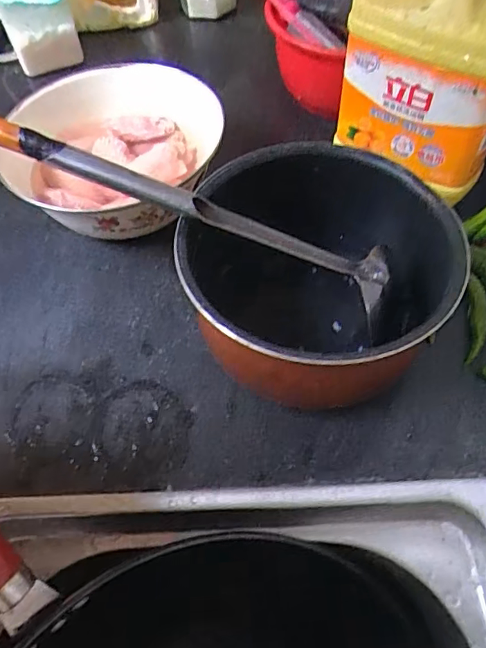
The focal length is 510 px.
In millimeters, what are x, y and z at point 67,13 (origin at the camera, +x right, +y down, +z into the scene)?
(-230, -408, 667)

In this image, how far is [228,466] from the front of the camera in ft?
1.282

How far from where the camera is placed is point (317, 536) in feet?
1.238

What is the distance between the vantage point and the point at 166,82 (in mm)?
528

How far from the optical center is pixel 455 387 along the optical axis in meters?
0.415

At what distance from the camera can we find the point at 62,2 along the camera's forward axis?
2.159 feet

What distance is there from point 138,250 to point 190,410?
0.601 ft

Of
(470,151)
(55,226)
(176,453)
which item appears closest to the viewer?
(176,453)

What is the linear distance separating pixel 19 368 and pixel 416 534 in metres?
0.349

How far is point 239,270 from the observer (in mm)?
478

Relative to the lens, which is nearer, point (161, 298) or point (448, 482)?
point (448, 482)

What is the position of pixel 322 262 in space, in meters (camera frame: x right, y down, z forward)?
(0.060, -0.046, 0.378)

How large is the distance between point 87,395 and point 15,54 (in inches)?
20.37

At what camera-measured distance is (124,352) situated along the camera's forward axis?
17.67 inches

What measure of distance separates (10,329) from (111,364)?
0.109m

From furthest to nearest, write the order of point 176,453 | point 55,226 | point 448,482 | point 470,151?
point 55,226, point 470,151, point 176,453, point 448,482

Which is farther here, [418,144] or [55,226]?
[55,226]

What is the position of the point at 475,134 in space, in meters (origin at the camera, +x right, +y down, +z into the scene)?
(0.196, -0.160, 0.429)

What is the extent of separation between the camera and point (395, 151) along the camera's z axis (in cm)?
47.6

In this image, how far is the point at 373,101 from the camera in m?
0.455

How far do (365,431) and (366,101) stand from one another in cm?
29.4

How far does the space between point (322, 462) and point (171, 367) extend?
0.151m

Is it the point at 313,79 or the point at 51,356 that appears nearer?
the point at 51,356
